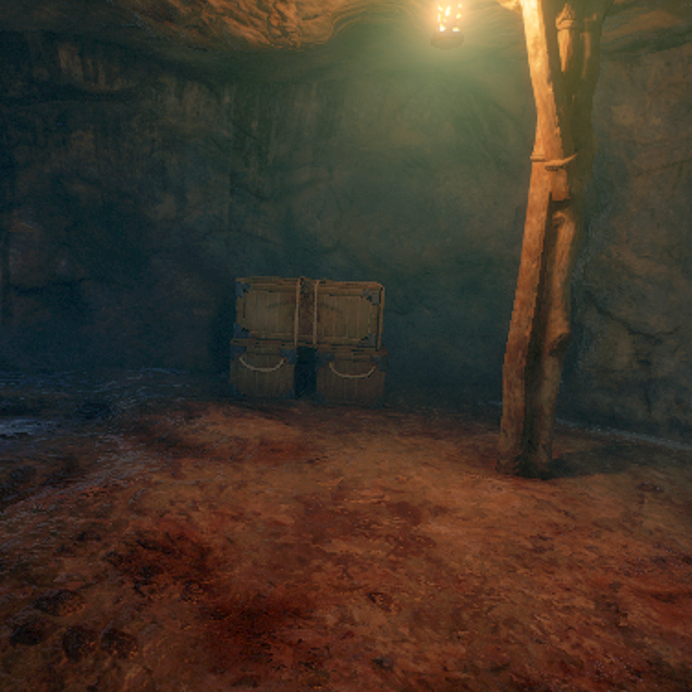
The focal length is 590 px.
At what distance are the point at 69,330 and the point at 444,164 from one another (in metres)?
7.56

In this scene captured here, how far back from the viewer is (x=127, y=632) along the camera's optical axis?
254 cm

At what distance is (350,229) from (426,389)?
3.60 metres

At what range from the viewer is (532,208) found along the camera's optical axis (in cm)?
542

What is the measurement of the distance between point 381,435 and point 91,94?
24.1ft

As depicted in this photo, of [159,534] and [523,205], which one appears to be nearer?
[159,534]

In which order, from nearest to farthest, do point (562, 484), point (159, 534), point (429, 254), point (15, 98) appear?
1. point (159, 534)
2. point (562, 484)
3. point (15, 98)
4. point (429, 254)

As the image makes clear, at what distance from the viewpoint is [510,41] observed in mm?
7586

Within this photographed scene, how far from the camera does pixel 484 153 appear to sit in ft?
34.7

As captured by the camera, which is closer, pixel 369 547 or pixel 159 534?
pixel 159 534

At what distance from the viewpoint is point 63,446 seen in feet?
18.1

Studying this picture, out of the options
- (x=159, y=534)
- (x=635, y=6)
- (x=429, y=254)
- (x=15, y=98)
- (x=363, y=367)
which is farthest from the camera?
(x=429, y=254)

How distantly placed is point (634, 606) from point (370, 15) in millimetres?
7008

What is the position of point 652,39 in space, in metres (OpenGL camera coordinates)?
(3.63, 3.63, -7.51)

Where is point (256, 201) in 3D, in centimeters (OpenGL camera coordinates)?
(-180, 283, -1174)

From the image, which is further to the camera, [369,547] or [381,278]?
[381,278]

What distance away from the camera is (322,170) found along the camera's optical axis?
11.8 meters

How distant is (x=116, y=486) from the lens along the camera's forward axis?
4.16 m

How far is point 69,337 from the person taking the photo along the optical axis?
10.6 metres

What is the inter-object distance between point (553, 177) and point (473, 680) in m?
4.15

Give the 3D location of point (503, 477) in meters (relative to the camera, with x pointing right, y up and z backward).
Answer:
(1.40, -1.20, -5.35)

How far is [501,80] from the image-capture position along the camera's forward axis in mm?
9539

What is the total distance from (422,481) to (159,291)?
7870mm
